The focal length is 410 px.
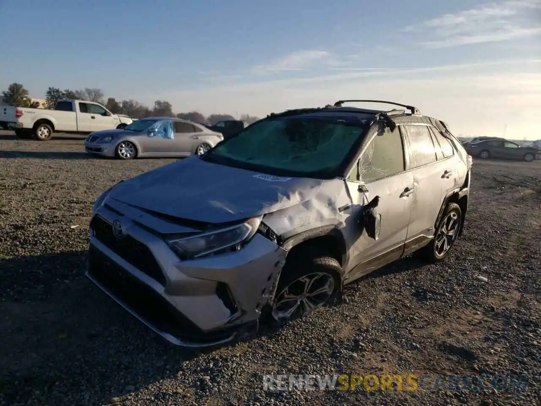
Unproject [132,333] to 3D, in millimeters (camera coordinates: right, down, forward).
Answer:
(-1038, 984, 3102)

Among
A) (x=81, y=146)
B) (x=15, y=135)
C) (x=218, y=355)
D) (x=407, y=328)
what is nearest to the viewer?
(x=218, y=355)

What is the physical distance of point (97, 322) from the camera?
3193mm

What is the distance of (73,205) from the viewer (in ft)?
21.1

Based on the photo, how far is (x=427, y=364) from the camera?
304cm

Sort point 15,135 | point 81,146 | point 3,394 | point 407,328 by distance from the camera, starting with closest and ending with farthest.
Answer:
point 3,394, point 407,328, point 81,146, point 15,135

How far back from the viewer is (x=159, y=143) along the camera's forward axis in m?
13.7

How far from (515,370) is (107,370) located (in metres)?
2.90

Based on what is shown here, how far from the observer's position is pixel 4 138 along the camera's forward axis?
1778 cm

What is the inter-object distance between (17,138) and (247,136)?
17.5 m

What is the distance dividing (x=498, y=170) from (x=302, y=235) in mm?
18217

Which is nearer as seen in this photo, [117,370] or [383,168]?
[117,370]

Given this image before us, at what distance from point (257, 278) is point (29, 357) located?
5.26 ft

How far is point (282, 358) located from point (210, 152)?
2297mm

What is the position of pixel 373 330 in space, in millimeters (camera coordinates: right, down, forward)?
(864, 1066, 3449)

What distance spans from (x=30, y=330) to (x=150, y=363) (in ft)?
3.20

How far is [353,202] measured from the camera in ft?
11.1

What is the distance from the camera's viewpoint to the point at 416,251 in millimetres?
5102

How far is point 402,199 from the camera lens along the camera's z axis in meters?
3.92

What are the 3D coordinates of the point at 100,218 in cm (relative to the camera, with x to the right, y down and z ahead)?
(-132, 12, 320)

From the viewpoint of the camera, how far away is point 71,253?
4.41 m

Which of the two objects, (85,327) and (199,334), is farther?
(85,327)
